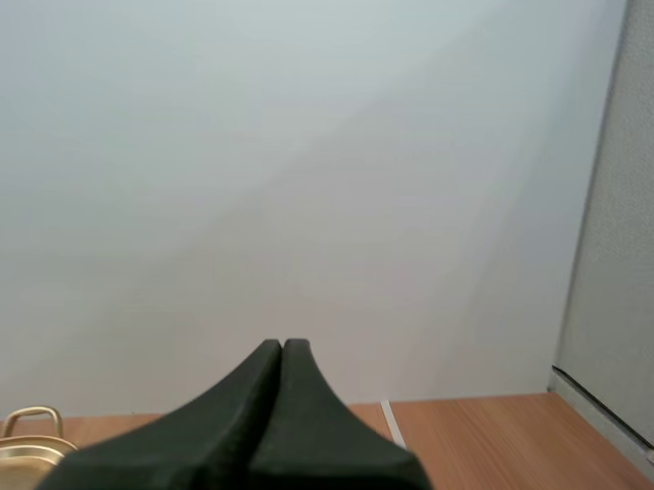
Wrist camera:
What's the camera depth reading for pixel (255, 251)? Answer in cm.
approx. 49.2 cm
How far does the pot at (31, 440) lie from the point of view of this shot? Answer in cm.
approx. 38.9 cm
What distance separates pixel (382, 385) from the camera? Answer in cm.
approx. 56.7 cm
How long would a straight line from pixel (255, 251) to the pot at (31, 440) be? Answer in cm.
approx. 29.5 cm
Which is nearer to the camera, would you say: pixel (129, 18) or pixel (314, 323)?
pixel (129, 18)
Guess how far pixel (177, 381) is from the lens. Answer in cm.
approx. 52.9 cm
